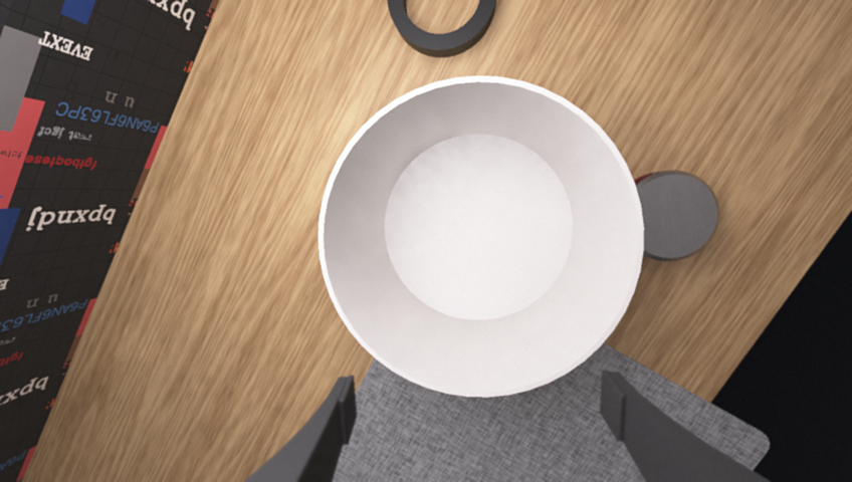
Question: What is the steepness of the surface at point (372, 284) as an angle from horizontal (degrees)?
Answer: 80

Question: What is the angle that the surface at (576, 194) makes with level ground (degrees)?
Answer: 80

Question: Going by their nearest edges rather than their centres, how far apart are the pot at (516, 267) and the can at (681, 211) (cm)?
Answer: 3.2

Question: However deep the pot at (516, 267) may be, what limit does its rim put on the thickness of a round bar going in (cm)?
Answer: 23.8

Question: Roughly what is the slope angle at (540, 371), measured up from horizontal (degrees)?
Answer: 81

